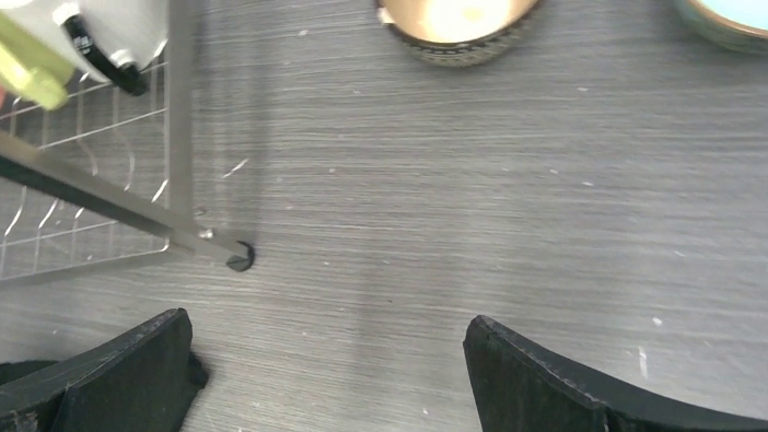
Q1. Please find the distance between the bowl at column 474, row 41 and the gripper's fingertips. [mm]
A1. The bowl at column 474, row 41 lies roughly 210mm from the fingertips.

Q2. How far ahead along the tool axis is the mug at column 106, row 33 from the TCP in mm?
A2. To be level with the mug at column 106, row 33, the gripper must still advance 250mm.

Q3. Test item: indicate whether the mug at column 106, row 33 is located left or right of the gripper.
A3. With the gripper as reference, the mug at column 106, row 33 sits to the left.

